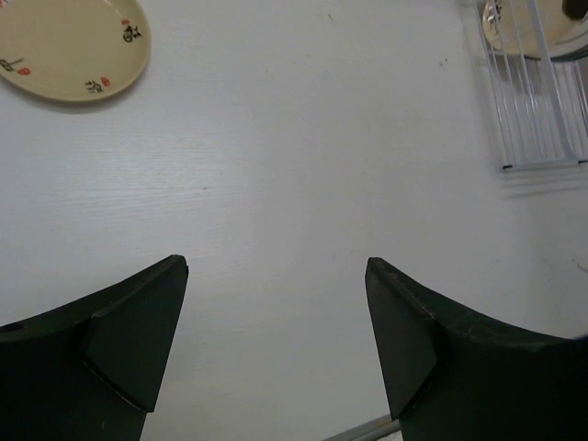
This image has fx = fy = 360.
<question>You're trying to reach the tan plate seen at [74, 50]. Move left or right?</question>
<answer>Left.</answer>
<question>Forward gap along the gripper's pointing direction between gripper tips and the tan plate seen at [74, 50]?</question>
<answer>27.3 cm.</answer>
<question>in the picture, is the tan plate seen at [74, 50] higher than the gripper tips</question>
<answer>Yes.</answer>
